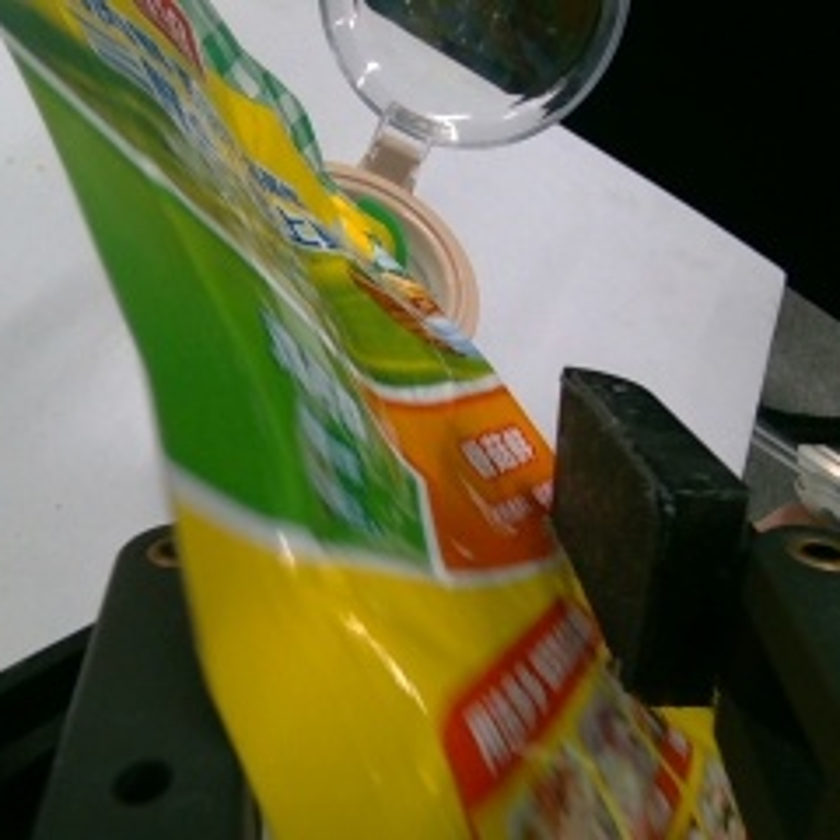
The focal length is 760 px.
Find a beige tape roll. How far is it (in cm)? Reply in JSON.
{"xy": [439, 257], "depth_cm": 22.5}
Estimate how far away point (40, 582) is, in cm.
23.1
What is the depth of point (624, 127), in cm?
119.6
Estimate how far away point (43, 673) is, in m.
0.07
